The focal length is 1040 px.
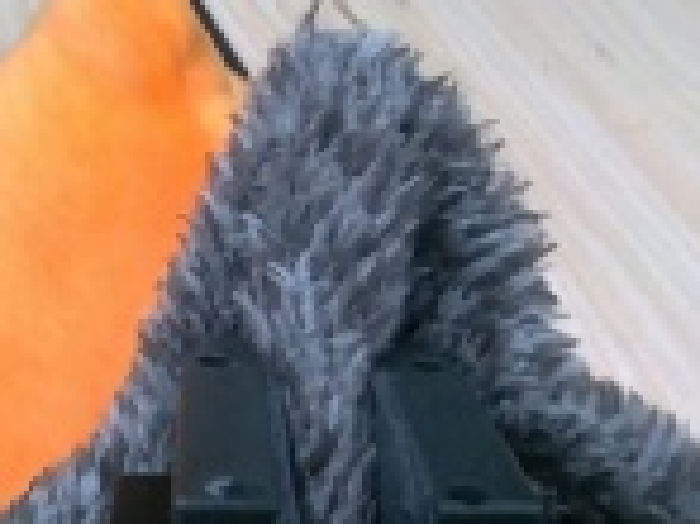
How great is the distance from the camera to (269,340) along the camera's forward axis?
0.099 m

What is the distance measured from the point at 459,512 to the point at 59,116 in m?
0.085

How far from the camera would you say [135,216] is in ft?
0.452

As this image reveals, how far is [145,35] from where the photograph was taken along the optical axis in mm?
138

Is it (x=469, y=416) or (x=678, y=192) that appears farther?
(x=678, y=192)

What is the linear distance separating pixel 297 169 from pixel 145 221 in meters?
0.035

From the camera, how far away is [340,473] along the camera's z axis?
3.57 inches

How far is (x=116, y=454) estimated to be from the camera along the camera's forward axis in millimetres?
95

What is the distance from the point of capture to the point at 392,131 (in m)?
0.115

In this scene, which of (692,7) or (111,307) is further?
(692,7)

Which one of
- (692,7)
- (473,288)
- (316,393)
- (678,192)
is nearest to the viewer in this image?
(316,393)

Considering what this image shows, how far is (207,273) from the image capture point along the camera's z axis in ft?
0.353

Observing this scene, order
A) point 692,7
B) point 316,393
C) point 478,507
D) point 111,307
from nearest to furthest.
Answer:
point 478,507, point 316,393, point 111,307, point 692,7

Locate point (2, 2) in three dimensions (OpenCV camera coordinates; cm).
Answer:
(-13.8, -10.3, 40.4)

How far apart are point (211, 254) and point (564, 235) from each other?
0.235 metres

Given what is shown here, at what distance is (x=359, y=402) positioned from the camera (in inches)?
3.73

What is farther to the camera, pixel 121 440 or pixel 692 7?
pixel 692 7

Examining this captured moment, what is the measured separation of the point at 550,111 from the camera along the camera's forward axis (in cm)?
37.7

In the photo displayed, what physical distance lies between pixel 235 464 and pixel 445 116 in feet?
0.204

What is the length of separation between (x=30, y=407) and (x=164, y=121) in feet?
0.142

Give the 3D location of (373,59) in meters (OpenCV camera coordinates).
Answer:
(0.002, -0.023, 0.123)

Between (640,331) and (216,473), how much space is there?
24.6cm

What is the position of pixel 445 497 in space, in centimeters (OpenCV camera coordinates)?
(0.7, 1.7, 7.4)
